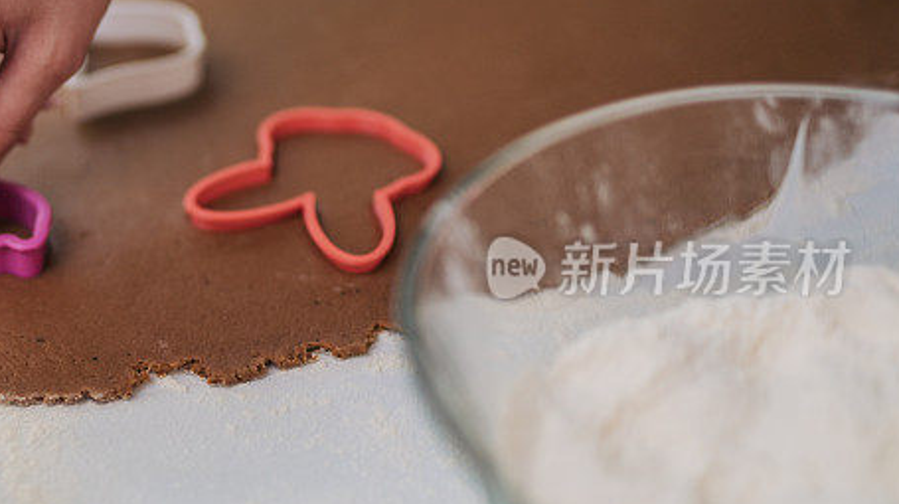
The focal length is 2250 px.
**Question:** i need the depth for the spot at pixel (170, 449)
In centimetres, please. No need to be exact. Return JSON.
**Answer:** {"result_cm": 61}

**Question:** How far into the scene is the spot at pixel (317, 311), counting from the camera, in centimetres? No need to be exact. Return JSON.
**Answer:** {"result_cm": 66}

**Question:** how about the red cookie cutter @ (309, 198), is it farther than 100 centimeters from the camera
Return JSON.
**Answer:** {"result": false}

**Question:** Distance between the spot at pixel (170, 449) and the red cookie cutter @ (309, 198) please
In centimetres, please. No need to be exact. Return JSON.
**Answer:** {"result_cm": 12}

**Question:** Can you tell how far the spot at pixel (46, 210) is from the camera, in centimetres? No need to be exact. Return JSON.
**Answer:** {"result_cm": 69}

